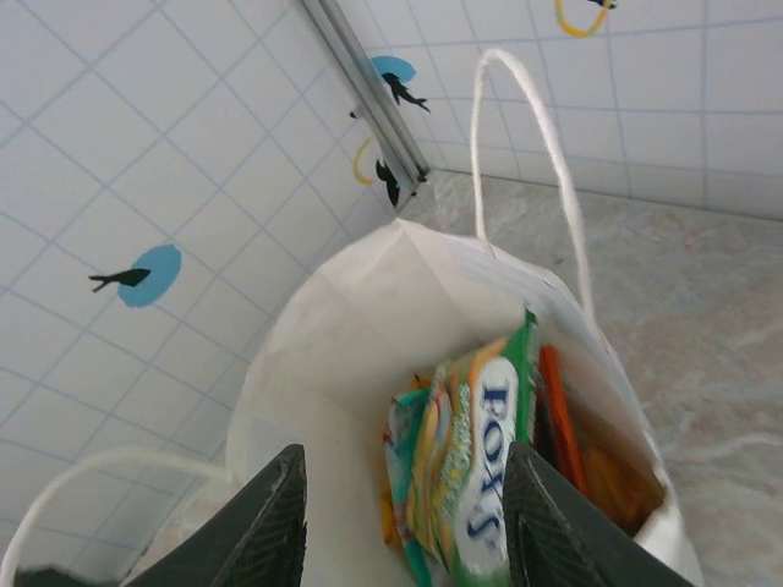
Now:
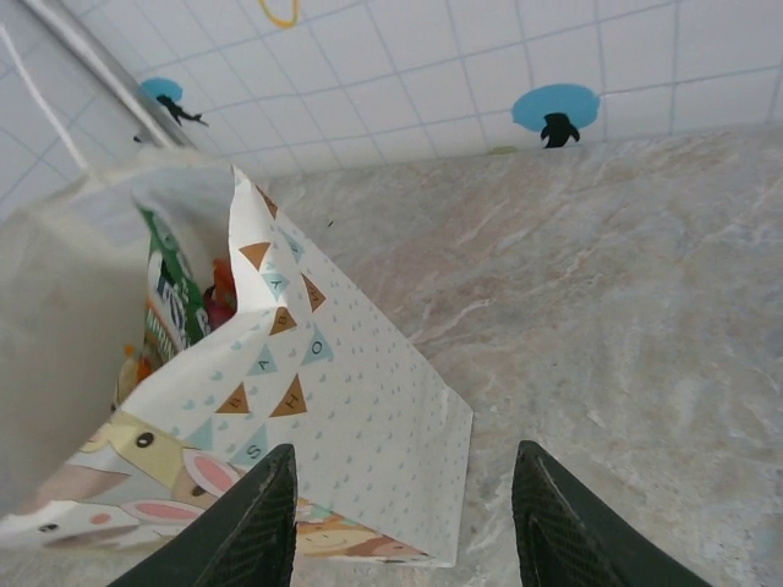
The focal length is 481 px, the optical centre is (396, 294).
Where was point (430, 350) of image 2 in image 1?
[687, 475]
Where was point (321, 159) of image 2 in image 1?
[549, 172]
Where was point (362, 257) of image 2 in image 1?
[600, 319]
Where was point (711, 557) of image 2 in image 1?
out of view
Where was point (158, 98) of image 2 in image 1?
[384, 75]
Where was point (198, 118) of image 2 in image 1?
[422, 102]
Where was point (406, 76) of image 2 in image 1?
[715, 118]
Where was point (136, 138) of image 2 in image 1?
[352, 114]
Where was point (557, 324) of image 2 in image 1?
out of view
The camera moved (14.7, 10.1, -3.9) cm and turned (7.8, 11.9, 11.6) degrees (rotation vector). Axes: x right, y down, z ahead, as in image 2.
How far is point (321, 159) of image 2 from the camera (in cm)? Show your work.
In image 1: (549, 172)
Lens distortion: small
With the camera's turn undone = (549, 172) rotated by (-7.8, -11.9, -11.6) degrees = (423, 226)
Parallax in x = 423 - 321 = 102 px
Pixels from centre = 423 - 396 = 27 px
Depth = (focal length · move right - pixels from centre · move ahead) / parallax = (481 · 14.7 - 27 · (-3.9)) / 102 = (7070.7 - (-105.3)) / 102 = 7176 / 102 = 70.4 cm
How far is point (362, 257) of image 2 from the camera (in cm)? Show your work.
In image 1: (600, 319)
Lens distortion: small
With the camera's turn undone = (600, 319) rotated by (-7.8, -11.9, -11.6) degrees = (499, 352)
Parallax in x = 499 - 362 = 137 px
Pixels from centre = 499 - 396 = 103 px
Depth = (focal length · move right - pixels from centre · move ahead) / parallax = (481 · 14.7 - 103 · (-3.9)) / 137 = (7070.7 - (-401.7)) / 137 = 7472.4 / 137 = 54.5 cm
